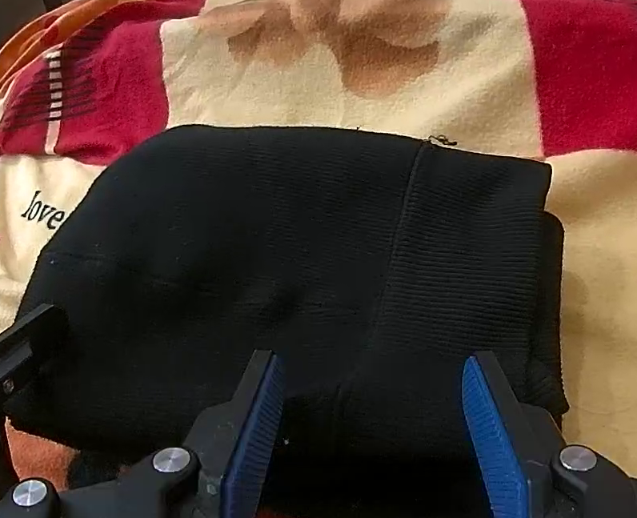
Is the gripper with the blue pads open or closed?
It's open.
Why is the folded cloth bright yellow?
It isn't yellow; the folded cloth is black.
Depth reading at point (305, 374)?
150 mm.
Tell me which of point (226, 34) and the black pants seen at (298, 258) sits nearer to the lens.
The black pants seen at (298, 258).
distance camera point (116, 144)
331 mm.
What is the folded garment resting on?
It is resting on a soft, printed fabric cover with cream, red and orange areas.
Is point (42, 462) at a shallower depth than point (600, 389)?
No.
